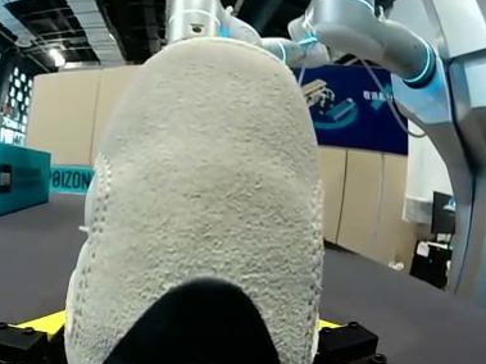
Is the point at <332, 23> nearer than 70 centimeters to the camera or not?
Yes

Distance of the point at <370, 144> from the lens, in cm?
Around 181.4 centimeters

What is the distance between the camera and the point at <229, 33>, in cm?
Around 49.7 centimeters

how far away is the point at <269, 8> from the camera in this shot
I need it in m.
Around 4.546 meters

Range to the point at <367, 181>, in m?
Around 2.481 meters

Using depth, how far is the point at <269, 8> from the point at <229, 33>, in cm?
Around 514.7 centimeters

